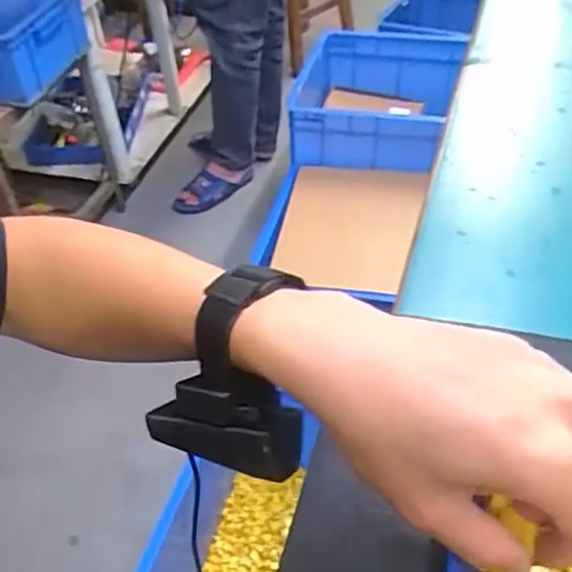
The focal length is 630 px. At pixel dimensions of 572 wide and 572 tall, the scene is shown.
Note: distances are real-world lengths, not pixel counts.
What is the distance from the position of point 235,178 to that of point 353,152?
37.6 cm

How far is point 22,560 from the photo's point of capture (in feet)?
3.358

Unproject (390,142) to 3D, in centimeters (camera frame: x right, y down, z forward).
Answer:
(21.0, -28.9, 132.1)

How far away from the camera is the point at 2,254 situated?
336 mm

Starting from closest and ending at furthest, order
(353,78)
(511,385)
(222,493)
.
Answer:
(511,385) < (222,493) < (353,78)

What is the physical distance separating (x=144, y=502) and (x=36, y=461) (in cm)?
22.6

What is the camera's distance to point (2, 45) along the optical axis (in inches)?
42.93

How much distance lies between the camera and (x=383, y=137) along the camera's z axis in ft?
4.293

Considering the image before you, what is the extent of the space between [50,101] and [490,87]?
1.169m

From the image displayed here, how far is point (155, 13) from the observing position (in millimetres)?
1568

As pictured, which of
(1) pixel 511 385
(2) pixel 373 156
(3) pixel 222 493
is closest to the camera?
(1) pixel 511 385

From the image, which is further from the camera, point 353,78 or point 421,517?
point 353,78

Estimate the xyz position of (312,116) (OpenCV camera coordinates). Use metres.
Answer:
(0.050, -0.323, 1.251)

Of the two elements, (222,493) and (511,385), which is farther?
(222,493)

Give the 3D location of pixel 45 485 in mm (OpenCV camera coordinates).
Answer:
(-432, 360, 1101)

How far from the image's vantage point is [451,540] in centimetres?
24.7

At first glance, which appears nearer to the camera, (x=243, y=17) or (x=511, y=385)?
(x=511, y=385)

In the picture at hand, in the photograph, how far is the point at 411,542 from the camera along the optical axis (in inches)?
12.15

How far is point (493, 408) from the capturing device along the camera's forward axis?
228mm

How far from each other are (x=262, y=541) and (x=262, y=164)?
101.2 cm

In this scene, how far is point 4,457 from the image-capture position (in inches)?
44.52

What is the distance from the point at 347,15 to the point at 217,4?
0.696m

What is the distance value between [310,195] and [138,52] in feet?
2.200
